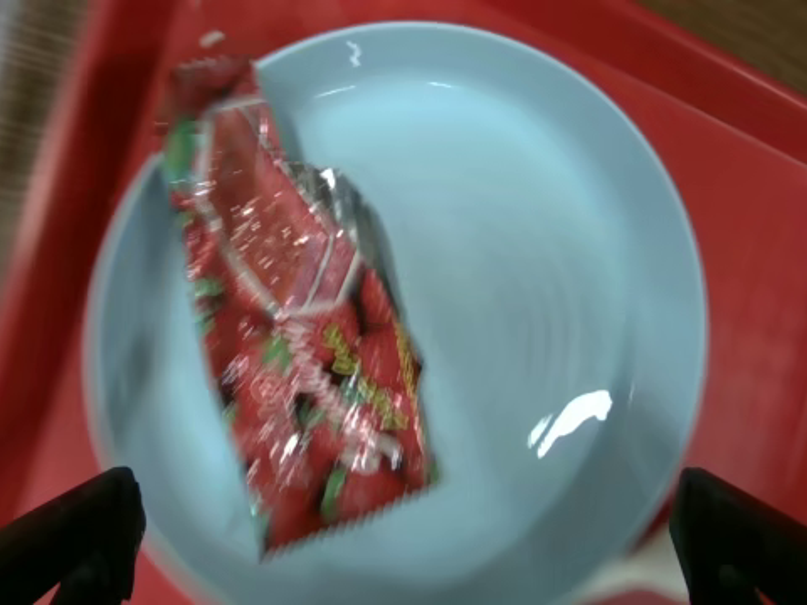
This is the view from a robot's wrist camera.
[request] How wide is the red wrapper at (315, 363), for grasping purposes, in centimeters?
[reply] Approximately 4.9 centimeters
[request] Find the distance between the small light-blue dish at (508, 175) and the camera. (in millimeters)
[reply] Approximately 180 millimeters
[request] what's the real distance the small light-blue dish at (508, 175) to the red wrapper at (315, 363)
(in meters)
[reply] Approximately 0.087 meters
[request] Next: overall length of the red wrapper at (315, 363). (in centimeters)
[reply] Approximately 13.5 centimeters
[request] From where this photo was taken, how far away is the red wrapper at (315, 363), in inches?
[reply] Approximately 6.2 inches
